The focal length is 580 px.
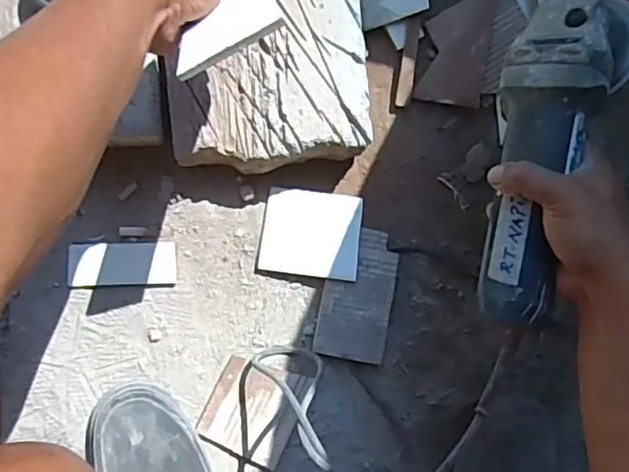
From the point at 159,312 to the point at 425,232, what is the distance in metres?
0.31

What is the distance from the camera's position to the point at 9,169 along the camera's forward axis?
256 millimetres

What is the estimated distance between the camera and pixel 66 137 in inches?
11.51

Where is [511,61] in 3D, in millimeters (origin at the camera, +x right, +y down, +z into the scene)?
(150, -133, 443)

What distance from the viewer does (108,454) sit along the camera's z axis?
0.55m

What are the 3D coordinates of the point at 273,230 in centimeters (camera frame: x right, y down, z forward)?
(-4.5, -0.6, 62.8)

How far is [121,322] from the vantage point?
60.0cm

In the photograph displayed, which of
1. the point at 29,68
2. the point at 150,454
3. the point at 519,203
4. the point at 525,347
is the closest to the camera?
the point at 29,68

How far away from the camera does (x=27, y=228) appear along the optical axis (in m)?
0.27

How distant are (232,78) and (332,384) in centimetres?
33.3

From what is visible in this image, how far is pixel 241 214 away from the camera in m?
0.63

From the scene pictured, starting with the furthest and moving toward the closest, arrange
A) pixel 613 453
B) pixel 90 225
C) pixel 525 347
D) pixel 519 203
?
pixel 525 347 > pixel 90 225 > pixel 519 203 > pixel 613 453

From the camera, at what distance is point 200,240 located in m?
0.62

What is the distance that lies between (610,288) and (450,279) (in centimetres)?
28.2

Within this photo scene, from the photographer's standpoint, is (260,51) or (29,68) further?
(260,51)

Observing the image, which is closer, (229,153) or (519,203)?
(519,203)

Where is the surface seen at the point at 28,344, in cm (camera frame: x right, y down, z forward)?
(-29.2, 11.1, 58.8)

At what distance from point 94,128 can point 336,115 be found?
299mm

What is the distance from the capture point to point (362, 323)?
2.025ft

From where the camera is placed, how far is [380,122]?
2.163ft

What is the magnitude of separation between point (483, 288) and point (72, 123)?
1.021 feet

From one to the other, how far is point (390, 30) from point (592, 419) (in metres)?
0.46
